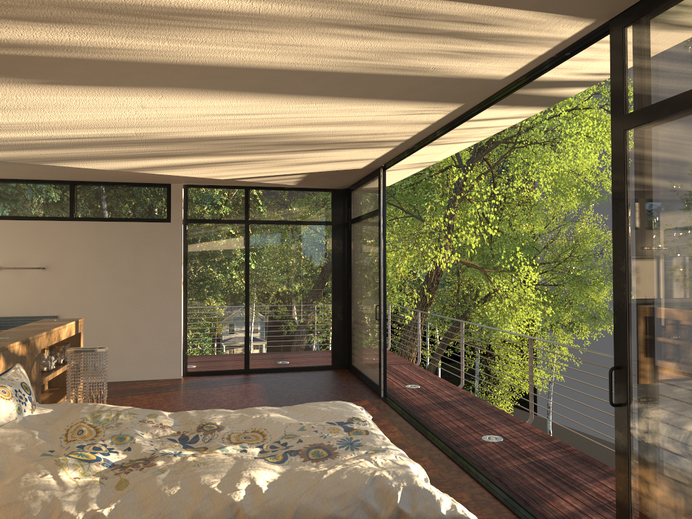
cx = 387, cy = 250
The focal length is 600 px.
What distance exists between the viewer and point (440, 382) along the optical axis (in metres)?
7.21

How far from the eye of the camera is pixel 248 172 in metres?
5.40

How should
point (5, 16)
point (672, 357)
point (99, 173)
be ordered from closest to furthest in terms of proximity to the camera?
point (5, 16), point (672, 357), point (99, 173)

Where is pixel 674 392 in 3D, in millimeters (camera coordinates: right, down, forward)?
(1059, 527, 2210)

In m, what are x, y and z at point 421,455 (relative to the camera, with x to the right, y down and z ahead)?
(0.25, 1.54, 4.47)

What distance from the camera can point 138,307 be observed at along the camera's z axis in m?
7.47

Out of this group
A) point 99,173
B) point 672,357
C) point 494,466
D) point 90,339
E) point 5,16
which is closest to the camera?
point 5,16

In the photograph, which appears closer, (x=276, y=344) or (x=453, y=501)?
(x=453, y=501)

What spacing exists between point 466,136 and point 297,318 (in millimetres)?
3895

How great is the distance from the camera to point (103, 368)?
4126mm

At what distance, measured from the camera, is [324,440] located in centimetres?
284

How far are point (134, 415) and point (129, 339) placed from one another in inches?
188

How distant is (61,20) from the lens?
5.82 feet

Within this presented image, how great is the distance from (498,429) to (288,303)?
3.79 metres

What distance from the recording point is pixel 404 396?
6.48 meters

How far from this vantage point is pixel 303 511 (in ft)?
7.01

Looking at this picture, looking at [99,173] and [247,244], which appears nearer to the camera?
[99,173]

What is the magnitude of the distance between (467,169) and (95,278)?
8776 mm

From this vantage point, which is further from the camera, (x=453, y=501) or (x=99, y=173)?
(x=99, y=173)

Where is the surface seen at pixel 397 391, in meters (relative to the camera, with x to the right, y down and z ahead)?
(0.10, 1.58, 6.71)

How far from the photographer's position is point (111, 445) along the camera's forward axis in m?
2.68

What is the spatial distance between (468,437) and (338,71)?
3337 mm

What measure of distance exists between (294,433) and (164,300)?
16.9 feet
